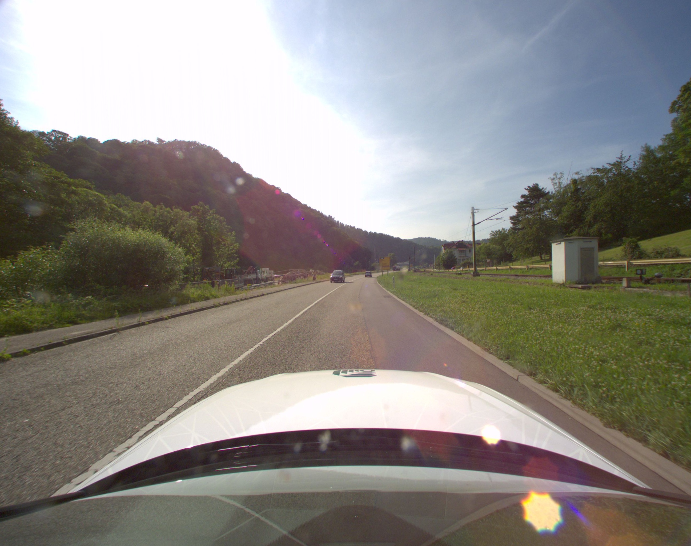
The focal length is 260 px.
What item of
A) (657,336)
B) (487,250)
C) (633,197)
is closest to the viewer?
(657,336)

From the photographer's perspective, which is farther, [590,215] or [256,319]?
[590,215]

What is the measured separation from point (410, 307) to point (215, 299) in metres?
10.7

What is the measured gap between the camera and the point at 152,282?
12.7 m

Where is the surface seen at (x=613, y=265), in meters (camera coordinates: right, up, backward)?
(24.70, 0.53, -24.27)

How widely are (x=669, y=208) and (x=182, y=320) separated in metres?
65.3

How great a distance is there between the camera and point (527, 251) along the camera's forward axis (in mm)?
50219

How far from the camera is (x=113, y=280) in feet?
38.2

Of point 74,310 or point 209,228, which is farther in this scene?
point 209,228

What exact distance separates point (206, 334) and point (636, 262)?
27.3m

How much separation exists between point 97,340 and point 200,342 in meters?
2.50

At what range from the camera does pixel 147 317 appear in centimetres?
859

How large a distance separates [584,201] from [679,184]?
1035 cm

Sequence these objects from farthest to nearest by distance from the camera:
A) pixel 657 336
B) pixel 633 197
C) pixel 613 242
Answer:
pixel 613 242
pixel 633 197
pixel 657 336

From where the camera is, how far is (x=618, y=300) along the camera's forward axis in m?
8.76

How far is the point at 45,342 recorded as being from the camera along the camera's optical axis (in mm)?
5500

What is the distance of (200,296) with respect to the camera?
44.0ft

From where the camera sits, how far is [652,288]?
10.4 meters

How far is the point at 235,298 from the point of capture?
13780mm

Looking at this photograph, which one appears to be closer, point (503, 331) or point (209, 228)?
point (503, 331)

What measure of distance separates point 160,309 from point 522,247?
193 ft

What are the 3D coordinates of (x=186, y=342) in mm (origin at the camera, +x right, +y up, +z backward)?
(-3667, -1576, -5772)

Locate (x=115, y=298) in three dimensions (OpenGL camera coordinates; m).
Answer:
(-9.28, -1.08, -10.24)
